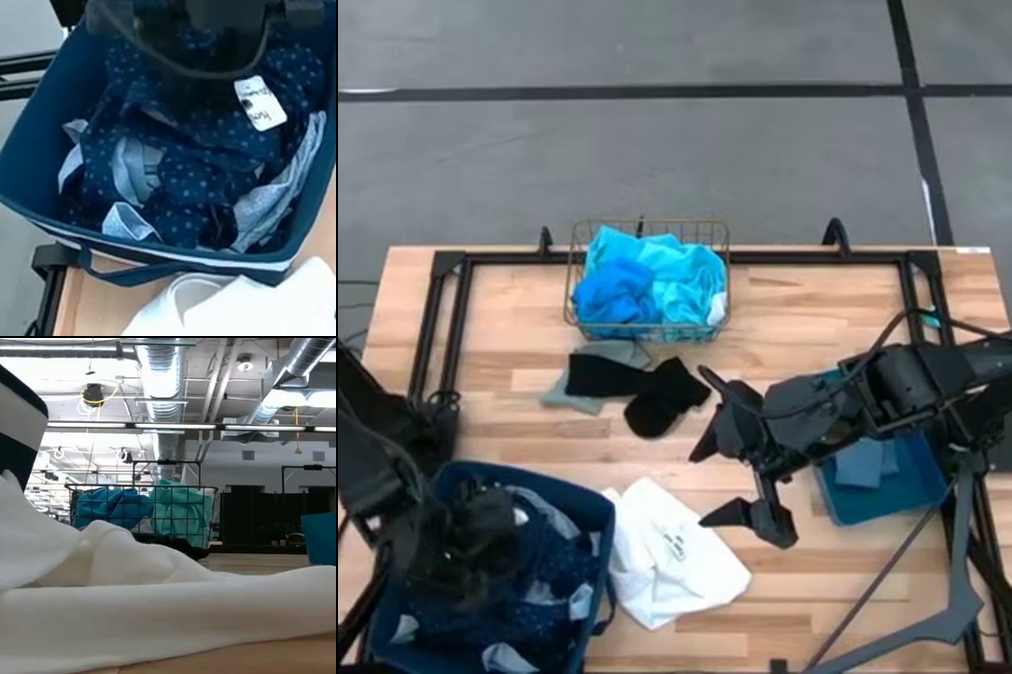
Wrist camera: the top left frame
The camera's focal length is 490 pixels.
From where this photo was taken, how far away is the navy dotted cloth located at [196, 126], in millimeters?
That's 441 millimeters.
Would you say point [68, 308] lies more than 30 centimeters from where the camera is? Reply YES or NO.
YES.
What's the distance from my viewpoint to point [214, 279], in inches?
About 16.3 inches.
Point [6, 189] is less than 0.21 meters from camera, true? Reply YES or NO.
NO.
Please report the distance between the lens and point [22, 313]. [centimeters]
145.9 centimeters or so.
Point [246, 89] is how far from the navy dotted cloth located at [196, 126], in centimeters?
The distance is about 5.7 centimeters.
